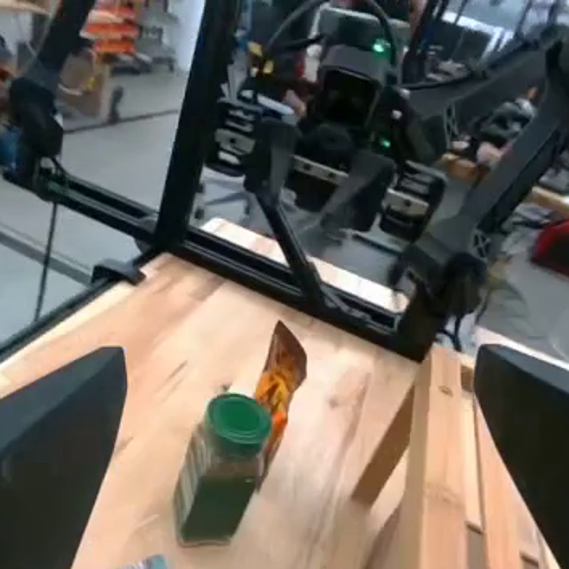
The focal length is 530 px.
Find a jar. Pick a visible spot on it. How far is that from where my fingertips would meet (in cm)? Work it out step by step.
Where the fingertips would meet: at (303, 378), depth ≈ 10.9 cm
Jar: at (222, 466), depth ≈ 33.1 cm
Ahead = object depth − fingertip depth = 33.1 − 10.9 = 22.2 cm
Right of the fingertips ≈ -2.9 cm
Down from the fingertips ≈ 9.4 cm
Distance = √(ahead² + right² + down²) = √(22.2² + (-2.9)² + 9.4²) = 24.3 cm
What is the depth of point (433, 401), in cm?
30.7
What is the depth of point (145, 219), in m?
0.73
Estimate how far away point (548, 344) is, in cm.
263.4
